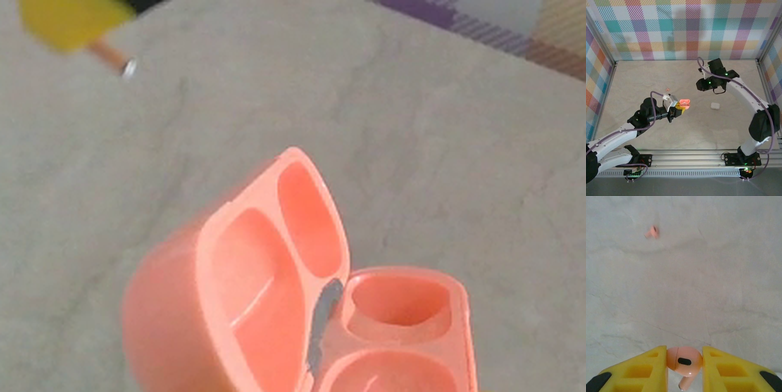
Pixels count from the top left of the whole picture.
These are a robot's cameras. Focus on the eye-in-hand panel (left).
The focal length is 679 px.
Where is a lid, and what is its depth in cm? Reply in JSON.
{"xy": [240, 306], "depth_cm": 7.2}
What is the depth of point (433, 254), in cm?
42.9
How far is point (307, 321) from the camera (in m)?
0.080
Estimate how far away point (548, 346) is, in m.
0.387
